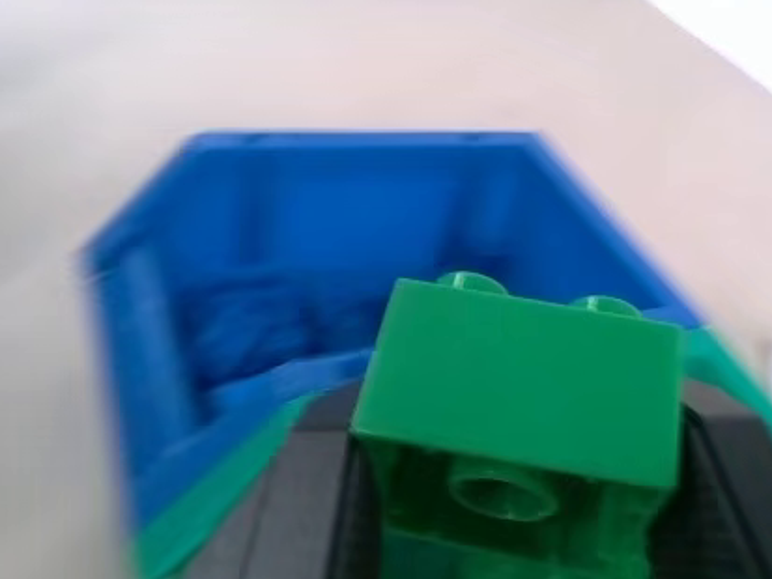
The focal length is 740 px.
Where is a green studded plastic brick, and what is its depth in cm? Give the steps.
Location: (516, 381)
Edges: (362, 391), (677, 448)
Span in pixels = sqrt((677 - 362)^2 + (448 - 391)^2) = 320 px
Actual span: about 3.2 cm
Depth = focal length * actual span / span in pixels = 740 * 3.2 / 320 = 7.4 cm
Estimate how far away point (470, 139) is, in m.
0.287
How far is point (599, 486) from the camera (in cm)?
7.4
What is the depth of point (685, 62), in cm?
71.6
